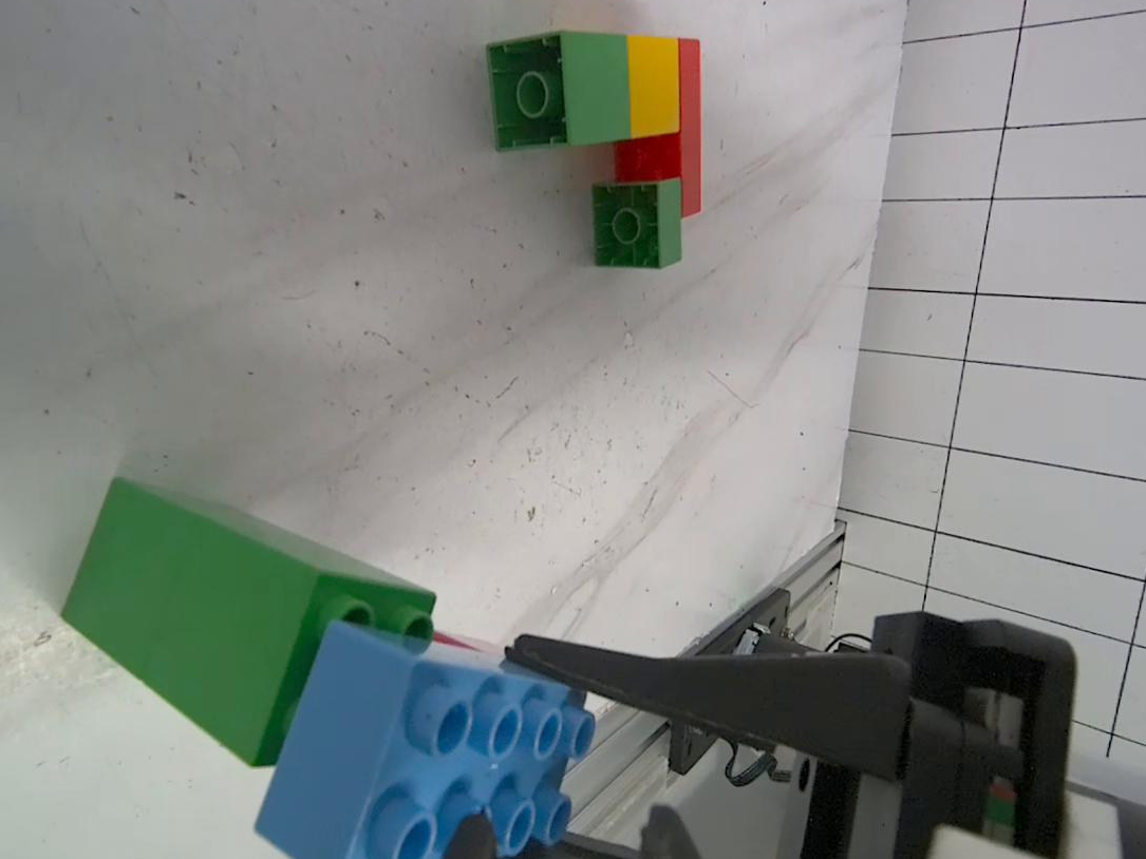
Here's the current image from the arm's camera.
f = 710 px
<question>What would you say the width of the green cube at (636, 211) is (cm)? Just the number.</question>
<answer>3.7</answer>
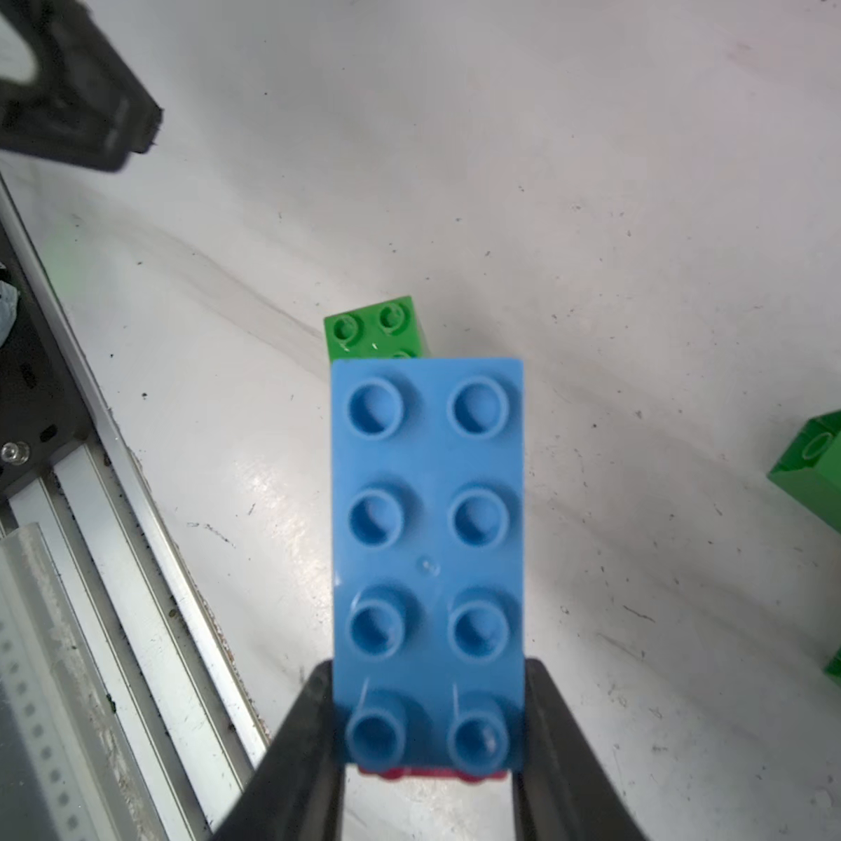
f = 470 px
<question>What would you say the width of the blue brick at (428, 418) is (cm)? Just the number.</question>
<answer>3.1</answer>
